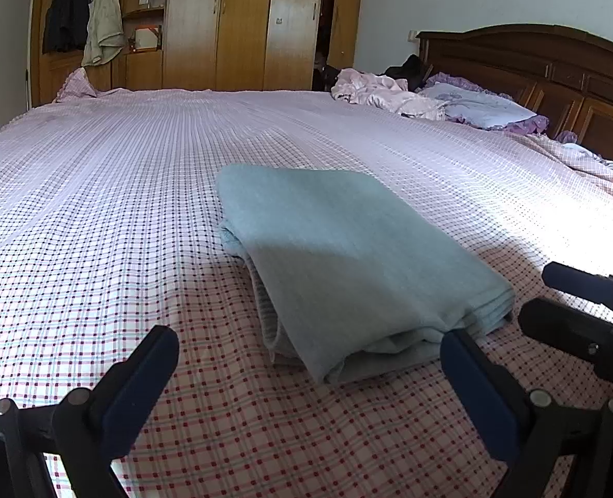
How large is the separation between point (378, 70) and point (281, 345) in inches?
93.06

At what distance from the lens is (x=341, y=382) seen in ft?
0.433

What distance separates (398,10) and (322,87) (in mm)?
848

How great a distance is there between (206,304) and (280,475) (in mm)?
101

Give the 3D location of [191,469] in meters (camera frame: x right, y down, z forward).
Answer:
(-0.043, 0.083, 0.093)

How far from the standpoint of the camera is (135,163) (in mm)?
332

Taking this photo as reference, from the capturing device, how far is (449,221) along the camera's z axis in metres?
0.289

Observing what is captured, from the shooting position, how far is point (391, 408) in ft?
0.415

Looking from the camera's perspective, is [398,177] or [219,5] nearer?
[398,177]

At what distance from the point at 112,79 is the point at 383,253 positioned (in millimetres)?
2849

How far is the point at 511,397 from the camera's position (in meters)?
0.064

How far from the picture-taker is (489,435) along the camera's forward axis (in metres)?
0.064

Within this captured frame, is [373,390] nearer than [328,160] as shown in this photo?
Yes

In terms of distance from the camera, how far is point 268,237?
0.196 metres

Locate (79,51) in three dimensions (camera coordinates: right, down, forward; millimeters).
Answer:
(-1939, -1644, 1784)

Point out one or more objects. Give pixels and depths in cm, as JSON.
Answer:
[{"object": "bed", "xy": [88, 205], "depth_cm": 24.1}, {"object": "folded pants", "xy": [347, 267], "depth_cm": 17.7}, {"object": "bedsheet", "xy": [62, 205], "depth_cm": 23.1}]

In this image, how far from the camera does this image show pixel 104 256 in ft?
0.609

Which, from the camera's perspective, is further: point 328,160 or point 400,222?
point 328,160
